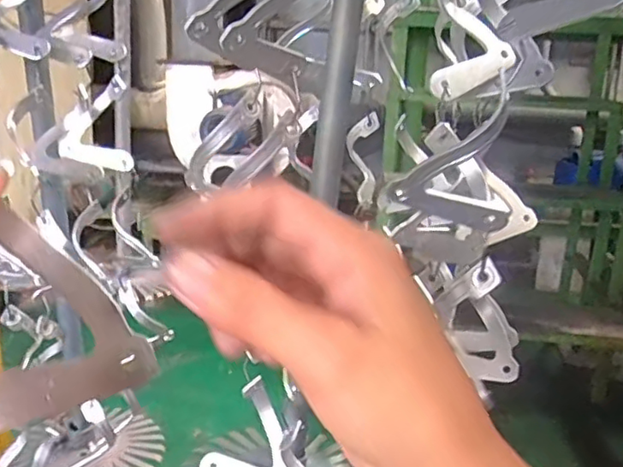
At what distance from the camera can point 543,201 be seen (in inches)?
86.63

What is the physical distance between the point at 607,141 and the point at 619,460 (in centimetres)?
100.9

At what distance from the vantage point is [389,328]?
7.31 inches

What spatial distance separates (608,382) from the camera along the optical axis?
1.944 metres

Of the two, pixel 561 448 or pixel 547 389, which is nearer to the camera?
pixel 561 448

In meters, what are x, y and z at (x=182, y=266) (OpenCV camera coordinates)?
(-0.039, 0.010, 0.185)

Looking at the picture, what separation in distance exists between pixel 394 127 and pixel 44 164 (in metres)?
0.343

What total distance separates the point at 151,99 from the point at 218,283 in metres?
2.647

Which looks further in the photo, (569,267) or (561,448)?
(569,267)

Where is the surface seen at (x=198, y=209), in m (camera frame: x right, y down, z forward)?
(-0.037, -0.008, 0.198)

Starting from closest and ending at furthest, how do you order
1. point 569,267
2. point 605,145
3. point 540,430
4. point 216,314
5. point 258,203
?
point 216,314 → point 258,203 → point 540,430 → point 605,145 → point 569,267

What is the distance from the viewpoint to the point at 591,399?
78.96 inches

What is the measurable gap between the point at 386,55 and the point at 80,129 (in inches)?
12.15

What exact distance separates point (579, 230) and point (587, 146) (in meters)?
0.296

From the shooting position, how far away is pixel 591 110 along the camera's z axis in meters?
1.975

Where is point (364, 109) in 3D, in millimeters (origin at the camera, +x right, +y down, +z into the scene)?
(52, -123, 594)

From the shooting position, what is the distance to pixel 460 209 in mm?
373

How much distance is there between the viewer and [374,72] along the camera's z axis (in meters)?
0.578

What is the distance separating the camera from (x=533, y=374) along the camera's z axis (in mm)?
2113

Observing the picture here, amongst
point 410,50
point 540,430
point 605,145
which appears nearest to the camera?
point 410,50

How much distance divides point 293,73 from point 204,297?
9.65 inches

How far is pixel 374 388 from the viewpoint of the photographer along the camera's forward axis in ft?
0.579

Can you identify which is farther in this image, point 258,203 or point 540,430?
point 540,430
